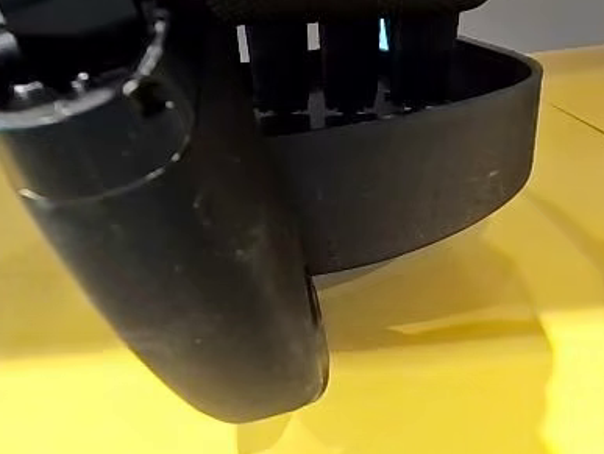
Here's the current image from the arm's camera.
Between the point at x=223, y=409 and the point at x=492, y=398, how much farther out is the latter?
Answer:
roughly 1.9 inches
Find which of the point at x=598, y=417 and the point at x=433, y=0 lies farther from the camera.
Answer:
the point at x=598, y=417
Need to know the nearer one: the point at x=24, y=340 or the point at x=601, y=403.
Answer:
the point at x=601, y=403
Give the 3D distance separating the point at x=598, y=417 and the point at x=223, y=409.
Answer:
roughly 3.9 inches
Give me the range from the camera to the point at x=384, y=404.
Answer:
roughly 5.1 inches
